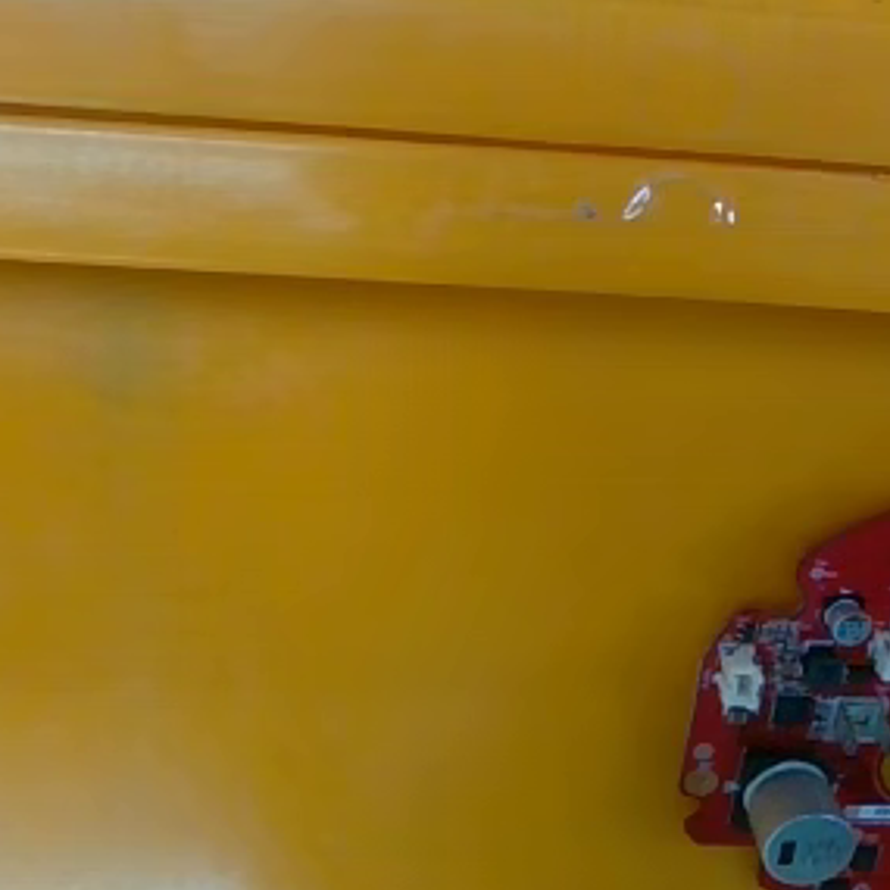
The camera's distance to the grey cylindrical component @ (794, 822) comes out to 21 centimetres.
